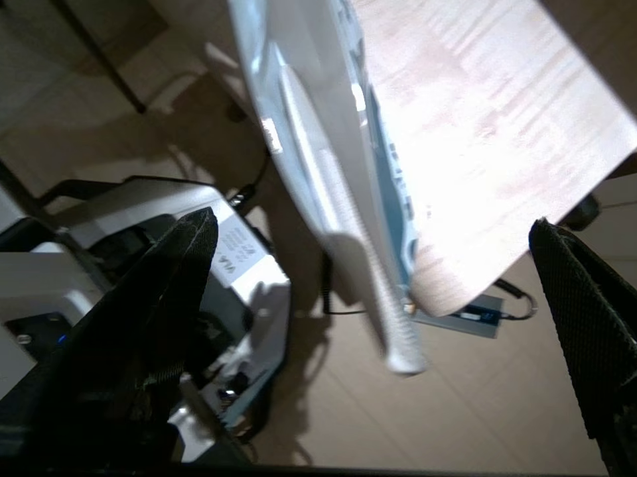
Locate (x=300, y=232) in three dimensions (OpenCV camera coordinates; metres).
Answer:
(-0.043, -0.015, 1.081)

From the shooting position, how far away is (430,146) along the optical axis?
303 millimetres

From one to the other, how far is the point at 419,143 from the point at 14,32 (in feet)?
3.838

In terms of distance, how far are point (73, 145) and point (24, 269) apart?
0.793 m

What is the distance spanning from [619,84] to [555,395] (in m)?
0.996

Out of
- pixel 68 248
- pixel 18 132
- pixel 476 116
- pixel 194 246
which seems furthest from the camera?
pixel 18 132

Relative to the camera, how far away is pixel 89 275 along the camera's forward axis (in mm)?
486

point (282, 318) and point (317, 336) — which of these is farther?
point (317, 336)

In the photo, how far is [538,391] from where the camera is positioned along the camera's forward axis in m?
1.067

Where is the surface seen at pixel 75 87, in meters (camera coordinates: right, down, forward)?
(-0.578, -0.362, 1.051)

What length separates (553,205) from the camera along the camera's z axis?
30.6 centimetres

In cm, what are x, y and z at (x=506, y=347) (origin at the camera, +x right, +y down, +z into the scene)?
(48.3, 27.9, 107.3)

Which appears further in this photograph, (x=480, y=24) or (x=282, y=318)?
(x=282, y=318)

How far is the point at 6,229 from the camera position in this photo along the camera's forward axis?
456 millimetres

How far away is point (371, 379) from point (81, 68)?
1030mm

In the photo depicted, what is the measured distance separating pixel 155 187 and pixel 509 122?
66.0 centimetres

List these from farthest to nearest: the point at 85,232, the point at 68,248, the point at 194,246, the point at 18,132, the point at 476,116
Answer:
the point at 18,132
the point at 85,232
the point at 68,248
the point at 476,116
the point at 194,246

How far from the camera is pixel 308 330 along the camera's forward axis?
1.055m

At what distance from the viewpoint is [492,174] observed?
30.5cm

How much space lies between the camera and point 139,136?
105.1 cm

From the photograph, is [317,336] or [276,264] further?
[317,336]

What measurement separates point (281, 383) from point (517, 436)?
24.15 inches

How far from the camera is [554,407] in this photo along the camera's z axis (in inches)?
41.94
